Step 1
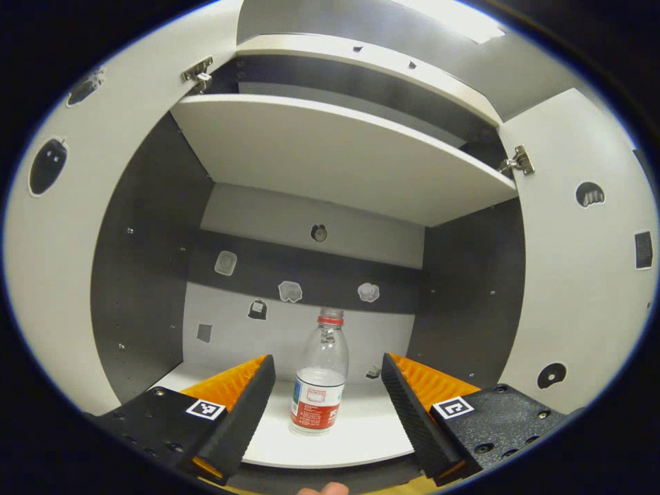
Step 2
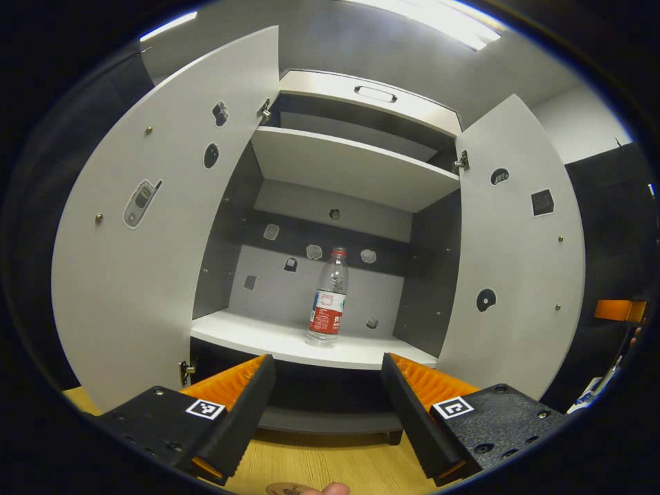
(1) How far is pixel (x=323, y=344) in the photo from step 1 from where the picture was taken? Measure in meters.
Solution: around 0.231 meters
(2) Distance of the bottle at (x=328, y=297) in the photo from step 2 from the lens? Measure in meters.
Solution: around 0.408 meters
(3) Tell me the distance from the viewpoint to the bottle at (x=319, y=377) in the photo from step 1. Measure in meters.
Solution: around 0.209 meters
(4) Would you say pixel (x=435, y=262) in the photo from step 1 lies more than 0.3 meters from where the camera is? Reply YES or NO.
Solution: YES
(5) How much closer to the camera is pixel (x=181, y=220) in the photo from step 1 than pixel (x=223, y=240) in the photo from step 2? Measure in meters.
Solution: 0.136 meters
